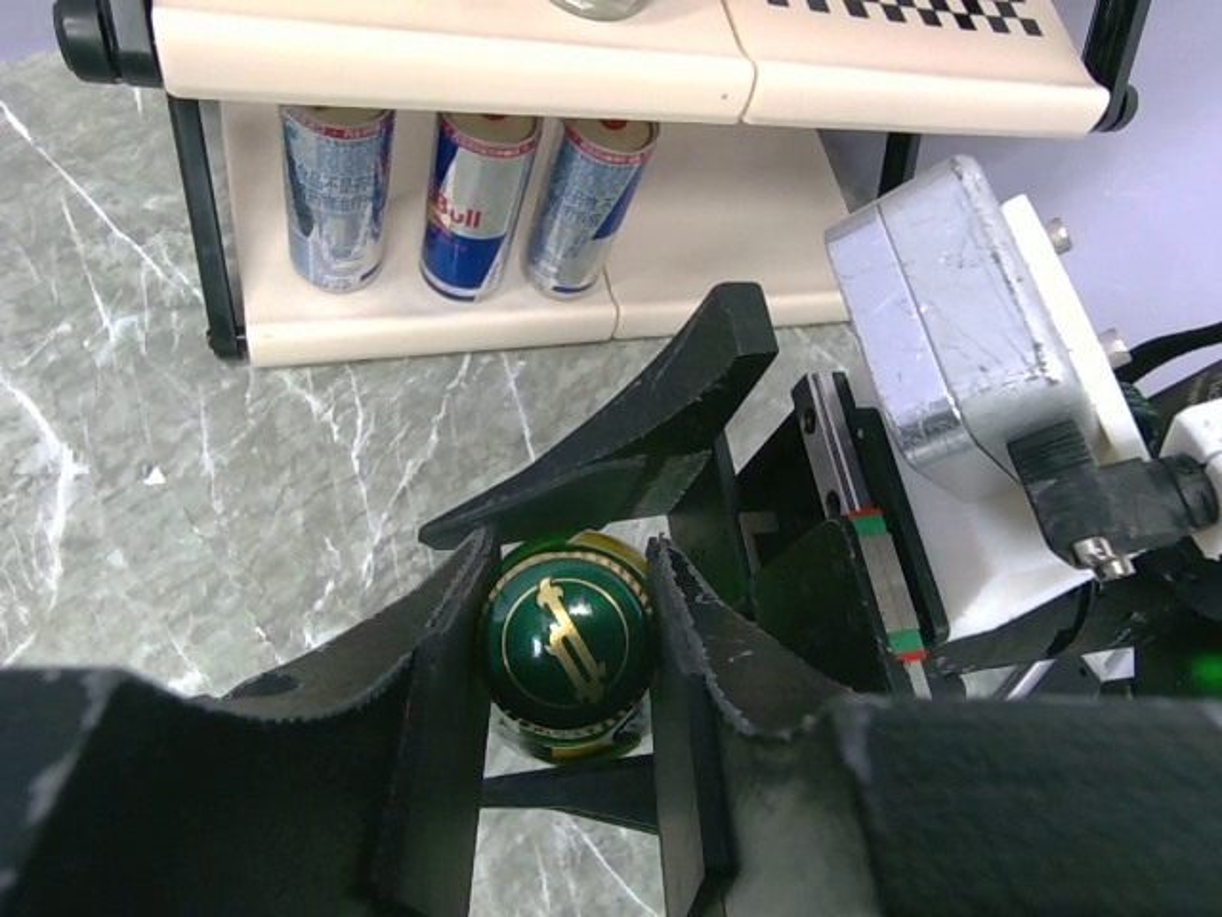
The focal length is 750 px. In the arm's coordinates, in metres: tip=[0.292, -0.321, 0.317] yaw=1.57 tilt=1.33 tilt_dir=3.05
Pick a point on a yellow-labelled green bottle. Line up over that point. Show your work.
Yellow-labelled green bottle: at (562, 606)
Spot straight below the gripper: (420, 711)
Gap right in the picture ~ -0.013 m (measured in the arm's xy plane; from this camera angle, the point appears right of the landing spot)
Gap up in the picture ~ -0.020 m (measured in the arm's xy plane; from this camera angle, the point appears above the landing spot)
Picture right, in the arm's axes = (cos(yaw), sin(yaw)) = (cos(1.57), sin(1.57)) = (0.001, 1.000)
Picture up, in the arm's axes = (-sin(yaw), cos(yaw)) = (-1.000, 0.001)
Move = gap right * picture right + gap up * picture up = -0.013 * (0.001, 1.000) + (-0.020) * (-1.000, 0.001) = (0.020, -0.013) m
New position = tip + move = (0.292, -0.321) + (0.020, -0.013) = (0.312, -0.334) m
Distance to move = sqrt(0.020**2 + (-0.013)**2) = 0.024 m
Lined up already (within 0.02 m)? 0.024 >= 0.02, so no
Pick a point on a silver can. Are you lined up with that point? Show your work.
Silver can: at (337, 148)
Spot straight below the gripper: (420, 711)
Gap right in the picture ~ -0.080 m
Gap up in the picture ~ 0.229 m
Picture right, in the arm's axes = (cos(yaw), sin(yaw)) = (cos(1.57), sin(1.57)) = (0.001, 1.000)
Picture up, in the arm's axes = (-sin(yaw), cos(yaw)) = (-1.000, 0.001)
Move = gap right * picture right + gap up * picture up = -0.080 * (0.001, 1.000) + 0.229 * (-1.000, 0.001) = (-0.229, -0.080) m
New position = tip + move = (0.292, -0.321) + (-0.229, -0.080) = (0.063, -0.401) m
Distance to move = sqrt((-0.229)**2 + (-0.080)**2) = 0.243 m
Lined up (within 0.02 m)? 0.243 >= 0.02, so no
